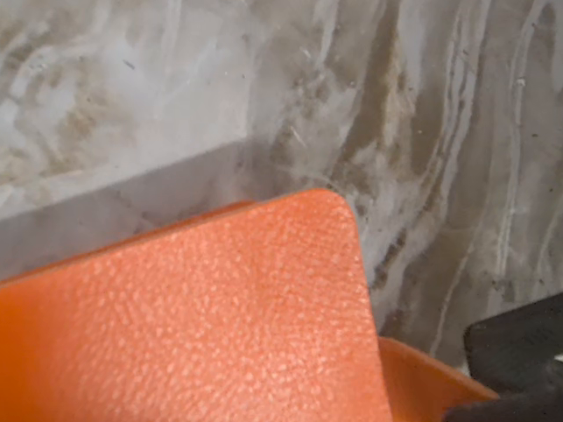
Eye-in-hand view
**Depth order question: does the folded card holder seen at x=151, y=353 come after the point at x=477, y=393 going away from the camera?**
No

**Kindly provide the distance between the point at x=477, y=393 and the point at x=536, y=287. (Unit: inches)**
About 2.0 inches, straight-line.

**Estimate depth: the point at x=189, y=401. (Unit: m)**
Roughly 0.097 metres from the viewpoint.

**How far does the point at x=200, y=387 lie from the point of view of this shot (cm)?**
9.8 centimetres or so.

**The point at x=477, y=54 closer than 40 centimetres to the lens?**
Yes

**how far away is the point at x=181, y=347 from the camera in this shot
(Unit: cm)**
Depth: 9.7 centimetres.

